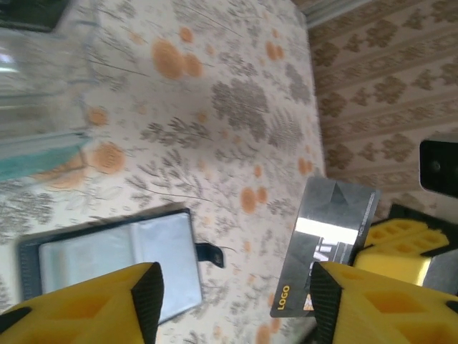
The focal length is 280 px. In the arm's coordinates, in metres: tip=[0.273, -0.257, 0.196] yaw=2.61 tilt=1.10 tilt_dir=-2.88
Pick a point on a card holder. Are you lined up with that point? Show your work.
Card holder: at (107, 258)
Where the gripper would land if lowered vertically: (40, 259)
Error right in the image: about 0.049 m
Error up in the image: about -0.002 m
Image right, in the arm's axes = (cos(yaw), sin(yaw)) = (cos(2.61), sin(2.61)) = (-0.862, 0.507)
Image up, in the arm's axes = (-sin(yaw), cos(yaw)) = (-0.507, -0.862)
Move = error right * image right + error up * image up = 0.049 * (-0.862, 0.507) + (-0.002) * (-0.507, -0.862) = (-0.041, 0.027) m
Target = tip + move = (0.273, -0.257) + (-0.041, 0.027) = (0.232, -0.230) m
Distance to move = sqrt((-0.041)^2 + 0.027^2) = 0.049 m
Lined up (within 0.02 m)? 0.049 >= 0.02, so no
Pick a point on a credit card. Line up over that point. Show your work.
Credit card: at (325, 244)
Where the gripper would land if lowered vertically: (40, 259)
Error right in the image: about 0.083 m
Error up in the image: about 0.008 m
Image right, in the arm's axes = (cos(yaw), sin(yaw)) = (cos(2.61), sin(2.61)) = (-0.862, 0.507)
Image up, in the arm's axes = (-sin(yaw), cos(yaw)) = (-0.507, -0.862)
Move = error right * image right + error up * image up = 0.083 * (-0.862, 0.507) + 0.008 * (-0.507, -0.862) = (-0.076, 0.035) m
Target = tip + move = (0.273, -0.257) + (-0.076, 0.035) = (0.197, -0.222) m
Distance to move = sqrt((-0.076)^2 + 0.035^2) = 0.084 m
Already lined up (within 0.02 m)? 0.084 >= 0.02, so no
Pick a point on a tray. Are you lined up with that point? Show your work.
Tray: at (36, 86)
Where the gripper would land if lowered vertically: (40, 259)
Error right in the image: about -0.018 m
Error up in the image: about 0.127 m
Image right, in the arm's axes = (cos(yaw), sin(yaw)) = (cos(2.61), sin(2.61)) = (-0.862, 0.507)
Image up, in the arm's axes = (-sin(yaw), cos(yaw)) = (-0.507, -0.862)
Move = error right * image right + error up * image up = -0.018 * (-0.862, 0.507) + 0.127 * (-0.507, -0.862) = (-0.049, -0.119) m
Target = tip + move = (0.273, -0.257) + (-0.049, -0.119) = (0.224, -0.376) m
Distance to move = sqrt((-0.049)^2 + (-0.119)^2) = 0.129 m
Lined up (within 0.02 m)? 0.129 >= 0.02, so no
